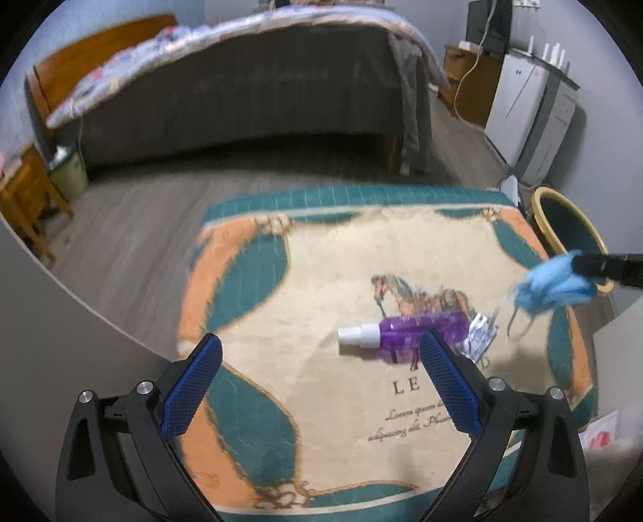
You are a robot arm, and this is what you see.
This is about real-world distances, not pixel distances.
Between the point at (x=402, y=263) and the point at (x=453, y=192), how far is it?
0.167 metres.

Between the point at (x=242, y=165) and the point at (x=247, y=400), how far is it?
0.796 metres.

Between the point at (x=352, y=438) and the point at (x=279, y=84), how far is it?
0.788 metres.

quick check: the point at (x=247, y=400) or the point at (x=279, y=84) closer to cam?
The point at (x=247, y=400).

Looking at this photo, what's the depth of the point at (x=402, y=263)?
0.276 metres.

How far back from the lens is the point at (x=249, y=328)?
0.229 metres.

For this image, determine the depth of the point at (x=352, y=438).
0.171 metres.

